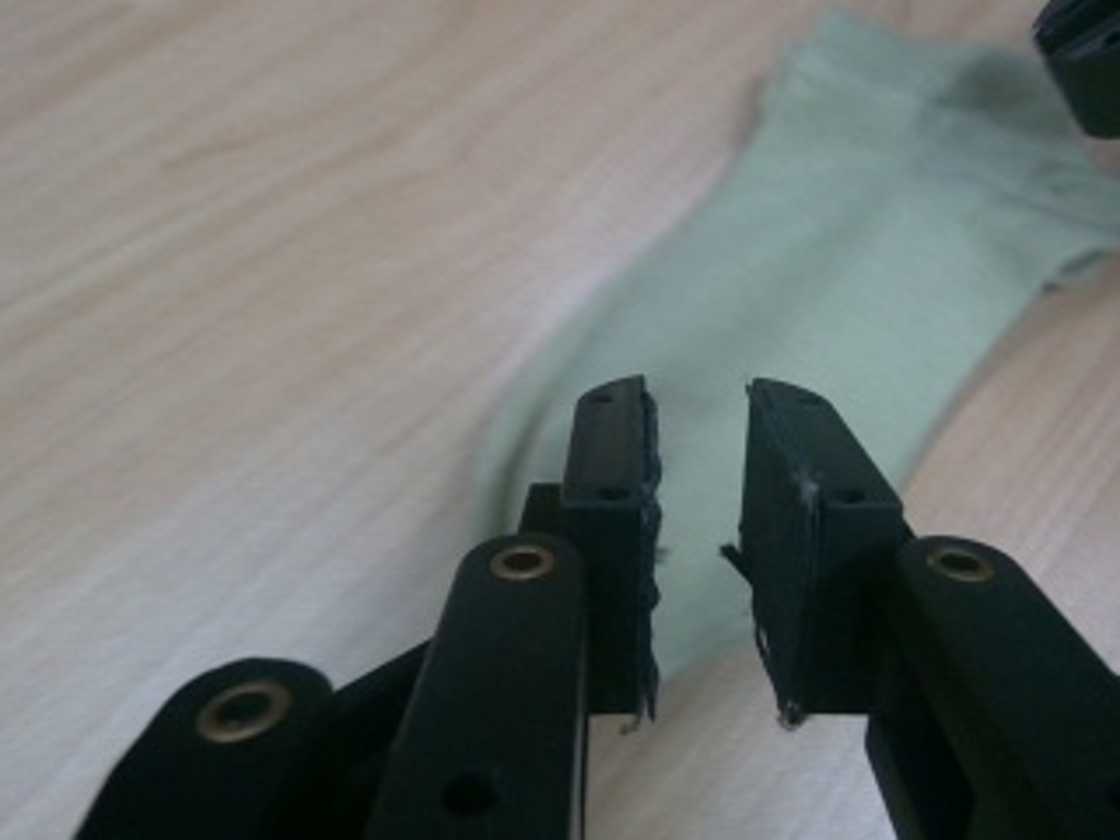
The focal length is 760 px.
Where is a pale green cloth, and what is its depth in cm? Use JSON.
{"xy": [911, 201], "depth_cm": 19.4}
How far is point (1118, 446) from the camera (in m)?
0.170
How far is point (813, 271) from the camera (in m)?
0.181
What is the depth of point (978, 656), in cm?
6.1
